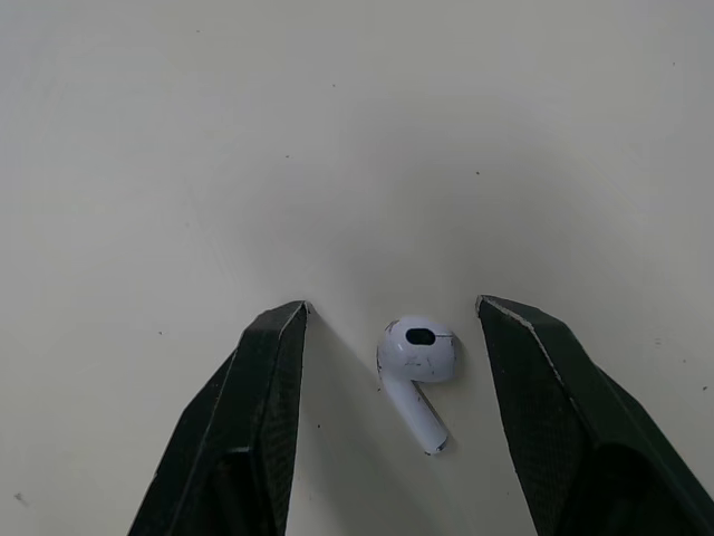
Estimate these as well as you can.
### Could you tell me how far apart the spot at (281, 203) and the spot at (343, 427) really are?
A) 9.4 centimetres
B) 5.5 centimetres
B)

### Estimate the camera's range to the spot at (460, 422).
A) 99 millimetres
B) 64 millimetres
A)

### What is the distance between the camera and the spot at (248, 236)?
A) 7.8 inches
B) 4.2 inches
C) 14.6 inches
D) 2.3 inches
B)

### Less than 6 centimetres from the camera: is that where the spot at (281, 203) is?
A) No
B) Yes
A)

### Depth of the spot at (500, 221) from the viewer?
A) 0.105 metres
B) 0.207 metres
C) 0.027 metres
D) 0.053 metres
A)

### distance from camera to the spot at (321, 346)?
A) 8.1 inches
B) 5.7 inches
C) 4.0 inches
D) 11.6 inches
C)

